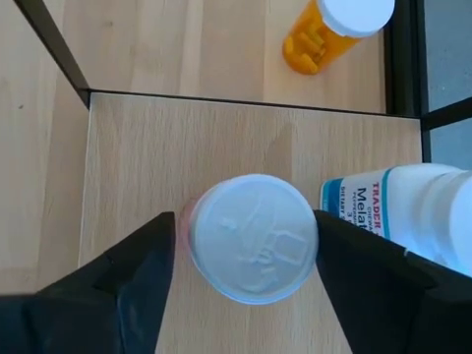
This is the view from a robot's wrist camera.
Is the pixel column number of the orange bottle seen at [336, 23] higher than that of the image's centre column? yes
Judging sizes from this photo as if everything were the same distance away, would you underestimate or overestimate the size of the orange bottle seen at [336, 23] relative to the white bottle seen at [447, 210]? underestimate
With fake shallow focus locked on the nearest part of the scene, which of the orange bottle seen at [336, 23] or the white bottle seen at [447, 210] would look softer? the orange bottle
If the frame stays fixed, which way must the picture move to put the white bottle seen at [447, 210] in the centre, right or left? left
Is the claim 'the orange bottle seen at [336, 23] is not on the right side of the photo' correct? no
